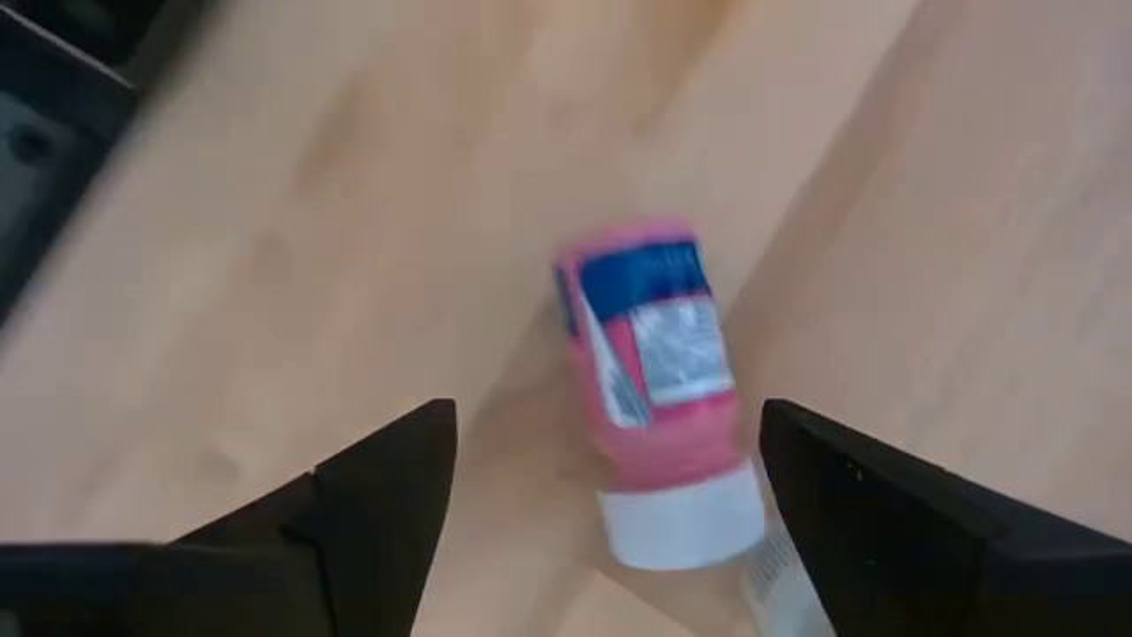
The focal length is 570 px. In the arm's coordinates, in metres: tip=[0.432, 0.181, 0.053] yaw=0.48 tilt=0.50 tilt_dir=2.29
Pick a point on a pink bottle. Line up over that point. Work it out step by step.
Pink bottle: pixel (646, 354)
Going straight down, the gripper lands at: (622, 415)
Error right in the picture ≈ 0.006 m
Error up in the picture ≈ 0.014 m
Picture right, in the arm's axes = (cos(yaw), sin(yaw)) = (cos(0.48), sin(0.48)) = (0.887, 0.462)
Picture up, in the arm's axes = (-sin(yaw), cos(yaw)) = (-0.462, 0.887)
Move = error right * picture right + error up * picture up = 0.006 * (0.887, 0.462) + 0.014 * (-0.462, 0.887) = (-0.001, 0.015) m
Target = tip + move = (0.432, 0.181) + (-0.001, 0.015) = (0.431, 0.196) m
Length of the move = sqrt((-0.001)^2 + 0.015^2) = 0.015 m
Lined up to begin with (within 0.02 m)? 0.015 < 0.02, so yes
